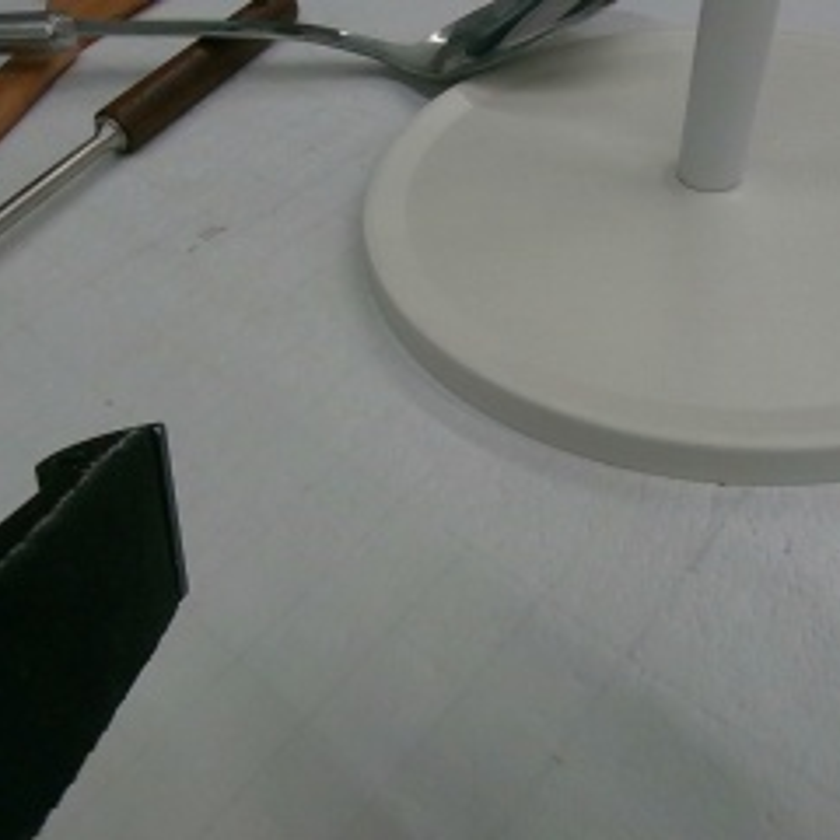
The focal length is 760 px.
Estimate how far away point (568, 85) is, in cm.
27.0
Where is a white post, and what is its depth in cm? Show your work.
Pixel: (733, 40)
Opposite edges: (692, 89), (758, 98)
Apparent span = √((758 - 692)² + (98 - 89)²) = 67 px
True span ≈ 1.7 cm
Distance from the camera = focal length · true span / apparent span = 760 · 1.7 / 67 = 19.3 cm
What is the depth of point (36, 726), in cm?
6.5
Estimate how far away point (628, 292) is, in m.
0.193
